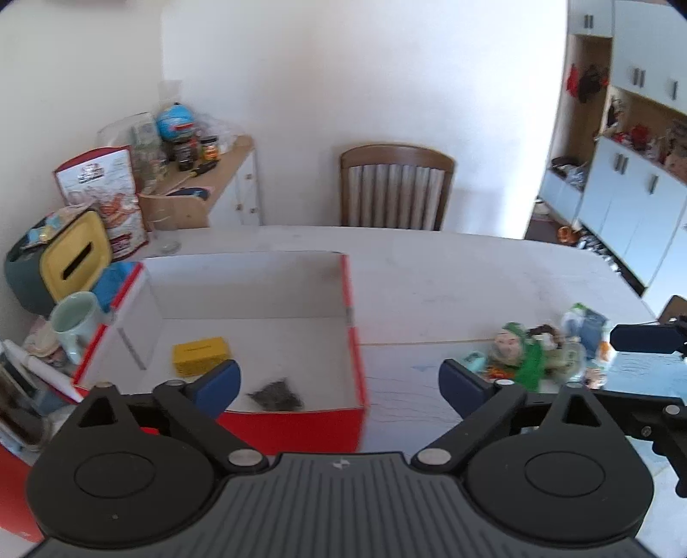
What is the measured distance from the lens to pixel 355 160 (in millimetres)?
1092

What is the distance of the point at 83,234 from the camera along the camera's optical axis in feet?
1.383

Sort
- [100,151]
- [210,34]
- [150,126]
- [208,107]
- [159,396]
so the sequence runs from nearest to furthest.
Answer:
[159,396] < [100,151] < [150,126] < [210,34] < [208,107]

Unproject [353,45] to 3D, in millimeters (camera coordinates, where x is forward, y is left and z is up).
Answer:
(906, -45, 851)

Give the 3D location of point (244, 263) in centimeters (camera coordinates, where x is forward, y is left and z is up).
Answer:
(39.3, 12.0, 2.9)

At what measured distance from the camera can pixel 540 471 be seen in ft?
0.147

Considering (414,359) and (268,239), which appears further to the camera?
(268,239)

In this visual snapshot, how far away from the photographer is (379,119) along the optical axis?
3.582 feet

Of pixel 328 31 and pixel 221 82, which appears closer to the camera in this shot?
pixel 328 31

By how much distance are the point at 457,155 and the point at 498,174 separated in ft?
0.748

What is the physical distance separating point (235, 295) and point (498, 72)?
1.269m

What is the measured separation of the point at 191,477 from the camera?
0.048m

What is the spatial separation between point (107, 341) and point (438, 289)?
0.480 meters

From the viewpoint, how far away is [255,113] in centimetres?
104.8

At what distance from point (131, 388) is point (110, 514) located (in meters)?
0.374

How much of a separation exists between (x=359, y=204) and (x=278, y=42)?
2.311 feet

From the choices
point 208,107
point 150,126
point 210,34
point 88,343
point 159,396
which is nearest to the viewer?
point 159,396

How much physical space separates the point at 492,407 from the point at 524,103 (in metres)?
1.442

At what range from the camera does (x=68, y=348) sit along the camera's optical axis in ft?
0.970

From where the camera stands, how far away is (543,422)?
2.45 inches

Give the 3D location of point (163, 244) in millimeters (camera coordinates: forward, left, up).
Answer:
(563, 347, 81)

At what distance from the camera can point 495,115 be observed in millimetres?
1074

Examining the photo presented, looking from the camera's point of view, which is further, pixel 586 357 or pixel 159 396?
pixel 586 357
